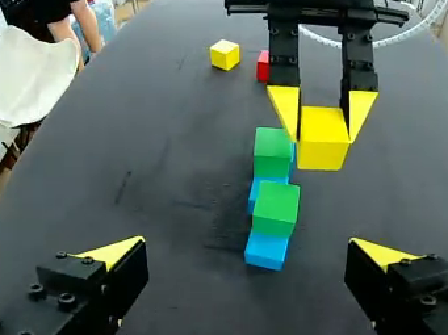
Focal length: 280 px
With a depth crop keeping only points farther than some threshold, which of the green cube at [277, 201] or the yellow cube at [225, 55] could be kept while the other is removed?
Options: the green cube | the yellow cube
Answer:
the yellow cube
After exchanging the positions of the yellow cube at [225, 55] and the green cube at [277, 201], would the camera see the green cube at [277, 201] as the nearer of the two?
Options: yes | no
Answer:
no
